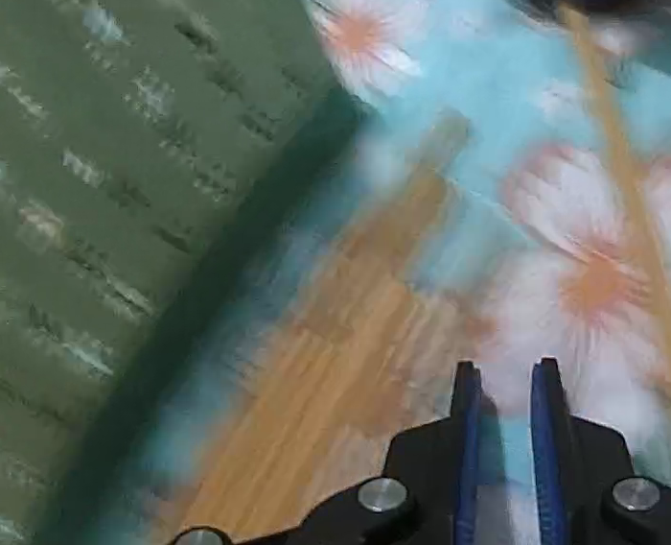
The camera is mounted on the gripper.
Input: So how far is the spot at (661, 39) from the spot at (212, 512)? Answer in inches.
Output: approximately 7.2 inches
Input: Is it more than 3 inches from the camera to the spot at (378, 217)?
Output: yes
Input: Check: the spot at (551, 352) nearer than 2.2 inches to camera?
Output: no
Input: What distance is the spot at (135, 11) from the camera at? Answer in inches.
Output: approximately 4.1 inches
